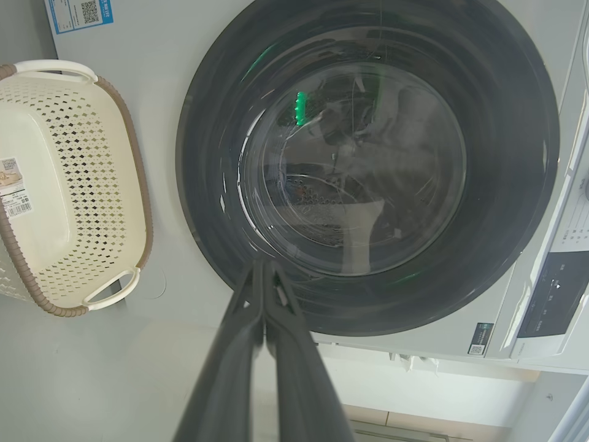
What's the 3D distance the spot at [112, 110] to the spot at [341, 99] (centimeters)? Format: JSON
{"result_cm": 31.4}
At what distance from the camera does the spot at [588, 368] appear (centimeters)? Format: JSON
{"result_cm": 47.9}
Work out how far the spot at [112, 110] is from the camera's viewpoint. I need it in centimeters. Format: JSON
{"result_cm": 39.8}
